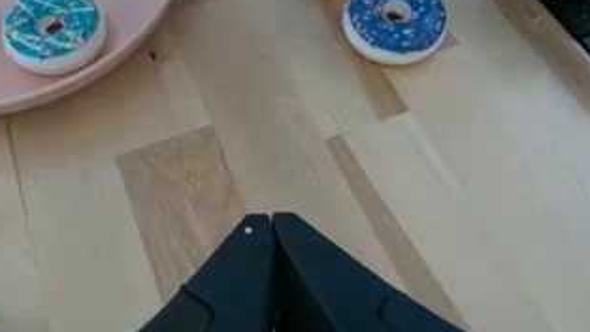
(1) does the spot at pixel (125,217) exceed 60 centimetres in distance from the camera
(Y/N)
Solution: N.
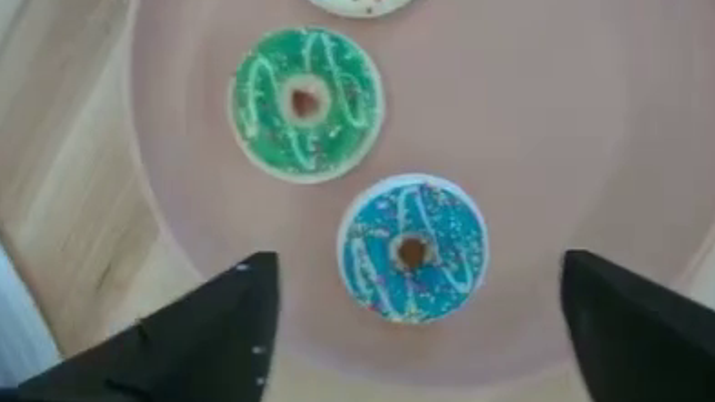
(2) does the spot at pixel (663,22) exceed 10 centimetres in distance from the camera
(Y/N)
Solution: Y.
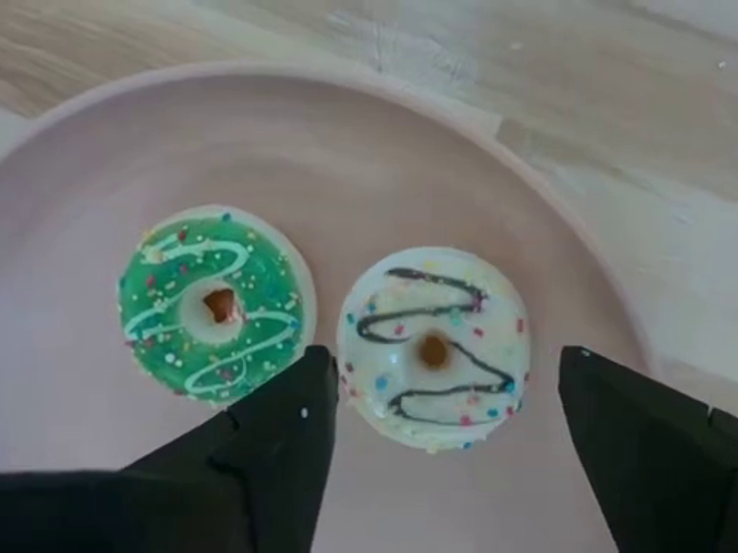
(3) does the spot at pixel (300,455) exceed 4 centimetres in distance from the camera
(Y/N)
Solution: Y.
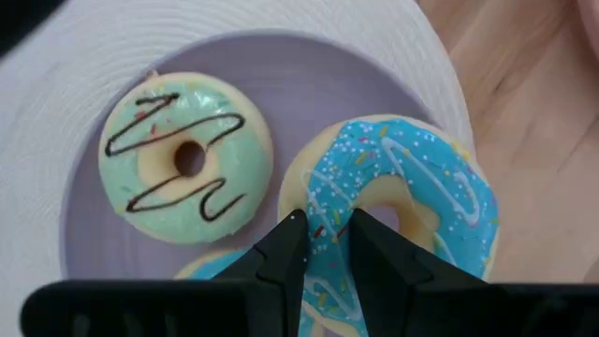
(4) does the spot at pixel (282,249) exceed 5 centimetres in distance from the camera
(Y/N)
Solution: Y.
